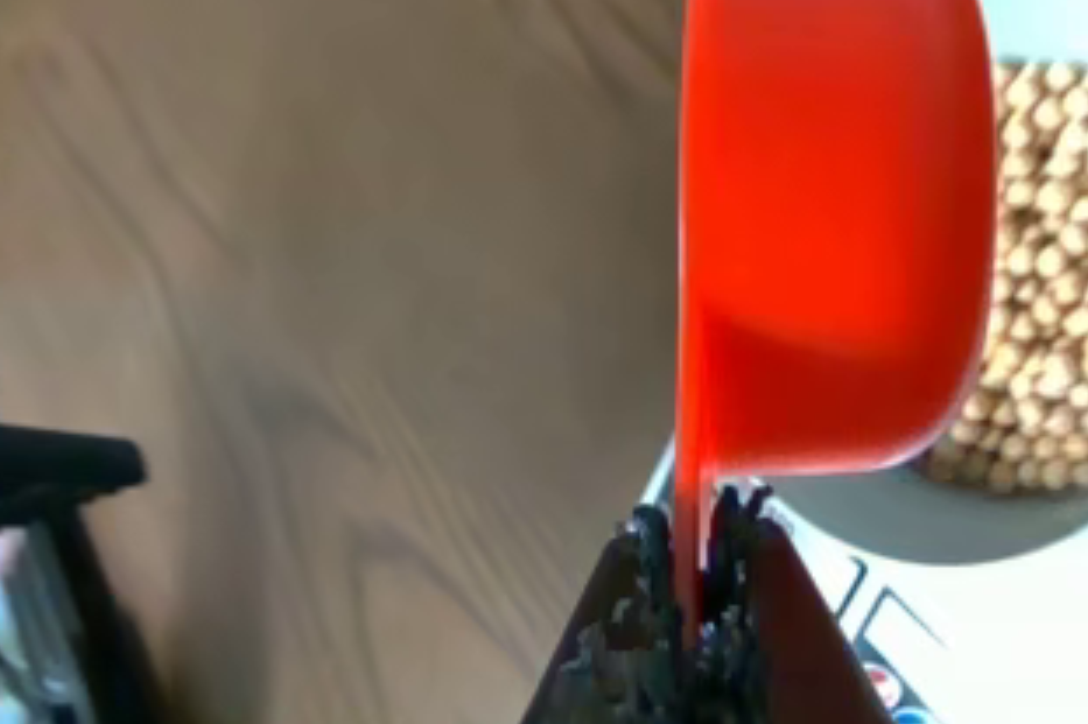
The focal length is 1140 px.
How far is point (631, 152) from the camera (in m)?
0.392
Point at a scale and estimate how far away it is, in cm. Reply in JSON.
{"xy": [1075, 659], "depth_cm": 24.4}
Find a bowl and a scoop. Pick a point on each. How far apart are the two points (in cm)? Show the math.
Bowl: at (1061, 8), depth ≈ 21.7 cm
Scoop: at (834, 36), depth ≈ 9.6 cm
Offset in the image plane ≈ 6.6 cm
Depth offset = 21.7 - 9.6 = 12.1 cm
Total distance = sqrt(offset in the image plane^2 + depth offset^2) = sqrt(6.6^2 + 12.1^2) = 13.8 cm
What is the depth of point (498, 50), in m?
0.450
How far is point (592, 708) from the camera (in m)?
0.069
